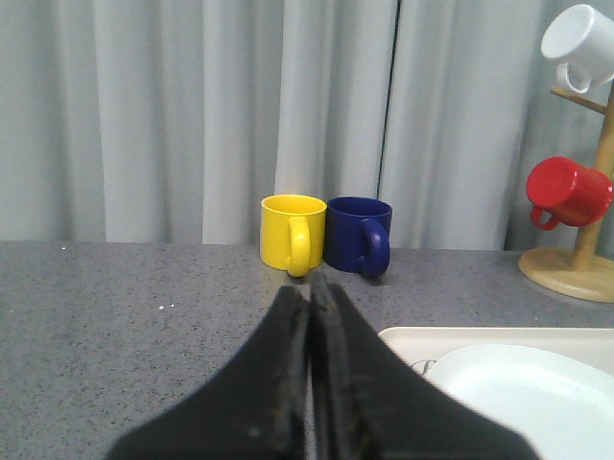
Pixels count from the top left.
Question: Tell me how far into the scene point (x=311, y=98) sits, measured from the camera.
Answer: about 65.0 cm

Question: Does point (x=64, y=383) appear closer to the camera than point (x=45, y=266) in this picture?
Answer: yes

Question: What's the range from the camera to point (x=91, y=199)?
Answer: about 70.2 cm

Question: Which one is more distant from the lens: point (x=490, y=328) or point (x=375, y=180)?
Answer: point (x=375, y=180)

Question: Is the gap between the camera and point (x=134, y=245) smaller than 130 cm?
Answer: yes

